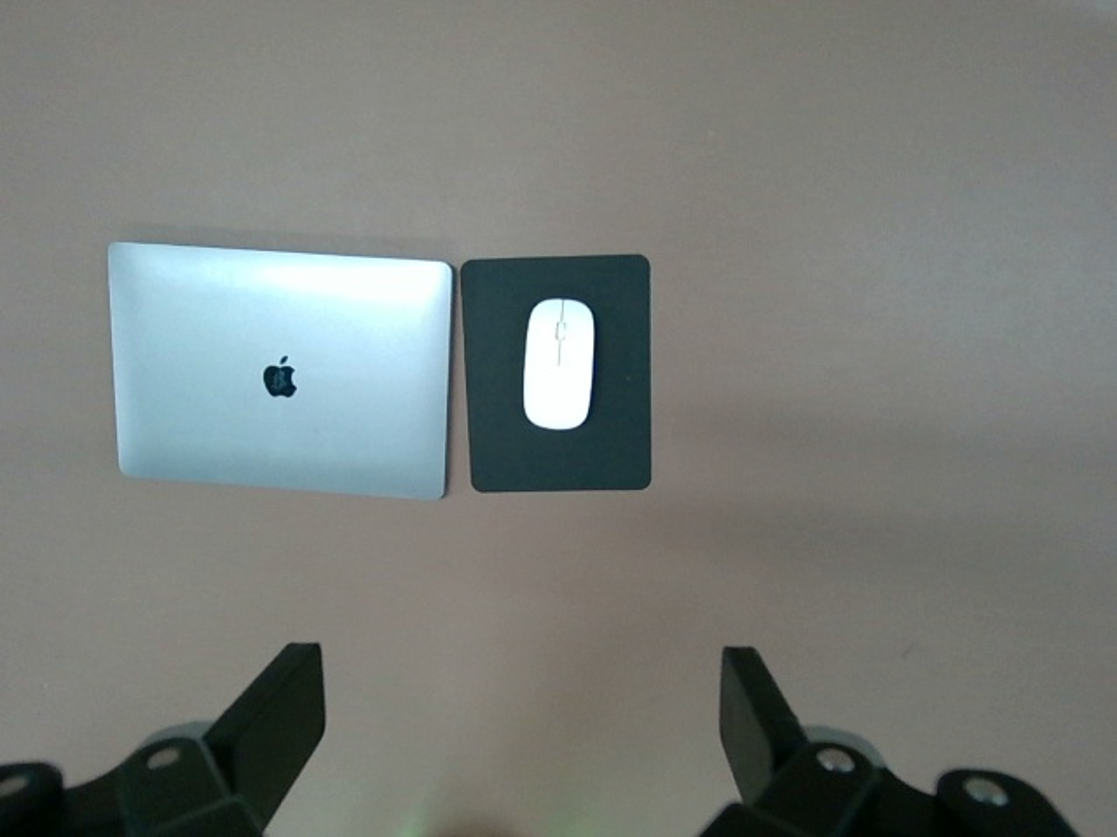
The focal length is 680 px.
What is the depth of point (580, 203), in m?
0.58
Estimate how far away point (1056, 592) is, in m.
0.62
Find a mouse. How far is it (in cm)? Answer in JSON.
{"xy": [559, 365], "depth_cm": 58.4}
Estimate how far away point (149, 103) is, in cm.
57.1
